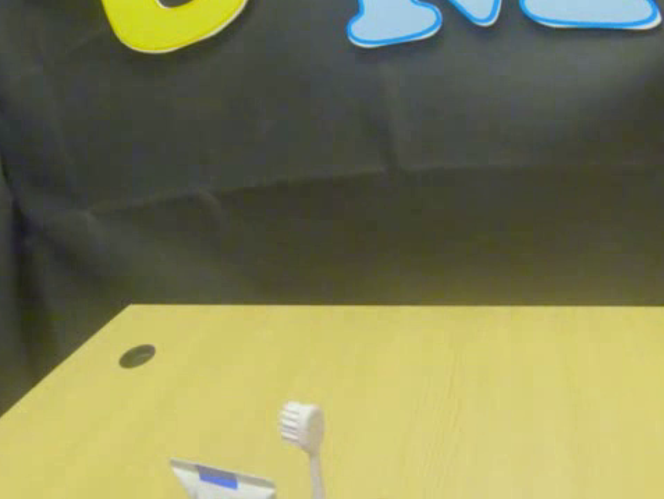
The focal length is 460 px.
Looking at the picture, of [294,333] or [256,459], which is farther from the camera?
[294,333]

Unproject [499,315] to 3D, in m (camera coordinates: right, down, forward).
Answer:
(0.203, 0.083, 0.508)

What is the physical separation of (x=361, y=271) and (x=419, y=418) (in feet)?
0.972

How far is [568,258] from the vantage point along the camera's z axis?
490mm

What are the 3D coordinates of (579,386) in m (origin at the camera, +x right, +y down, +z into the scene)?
(0.237, 0.133, 0.356)

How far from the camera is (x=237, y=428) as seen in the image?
0.379 metres

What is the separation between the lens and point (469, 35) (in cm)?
43.8

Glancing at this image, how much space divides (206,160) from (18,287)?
0.573 m

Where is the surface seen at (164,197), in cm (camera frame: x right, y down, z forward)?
(-26.9, -10.4, 69.4)

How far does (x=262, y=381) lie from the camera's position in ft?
1.477

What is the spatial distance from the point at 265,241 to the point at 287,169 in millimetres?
132

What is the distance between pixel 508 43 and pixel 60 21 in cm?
73.8

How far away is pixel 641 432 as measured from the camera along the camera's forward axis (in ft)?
0.915

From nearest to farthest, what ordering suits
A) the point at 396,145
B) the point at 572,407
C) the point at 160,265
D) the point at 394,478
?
1. the point at 394,478
2. the point at 572,407
3. the point at 396,145
4. the point at 160,265

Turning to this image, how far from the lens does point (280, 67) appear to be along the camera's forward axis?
1.809ft

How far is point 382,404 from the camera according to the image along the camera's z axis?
38.7 cm

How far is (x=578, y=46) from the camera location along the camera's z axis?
0.383 m

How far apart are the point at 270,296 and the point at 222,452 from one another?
369 mm

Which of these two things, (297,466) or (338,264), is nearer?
(297,466)

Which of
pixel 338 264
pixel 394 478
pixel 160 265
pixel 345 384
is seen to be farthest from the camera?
pixel 160 265

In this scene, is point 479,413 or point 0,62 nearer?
point 479,413

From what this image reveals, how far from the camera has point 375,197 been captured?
1.879ft

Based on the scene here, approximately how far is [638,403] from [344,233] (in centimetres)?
43.1
